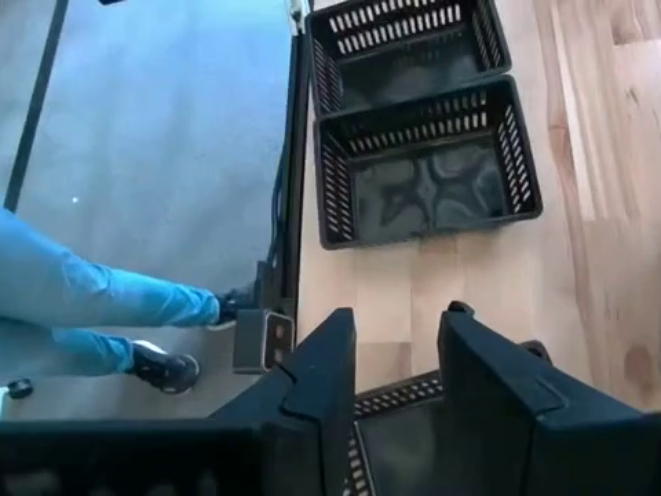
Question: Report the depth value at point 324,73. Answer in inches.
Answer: About 15.6 inches.

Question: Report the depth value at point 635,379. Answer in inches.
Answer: About 11.5 inches.

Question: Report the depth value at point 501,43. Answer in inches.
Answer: About 13.4 inches.

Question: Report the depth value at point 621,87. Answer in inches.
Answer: About 13.8 inches.

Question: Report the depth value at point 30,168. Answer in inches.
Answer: About 64.8 inches.

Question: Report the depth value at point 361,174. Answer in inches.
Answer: About 15.5 inches.

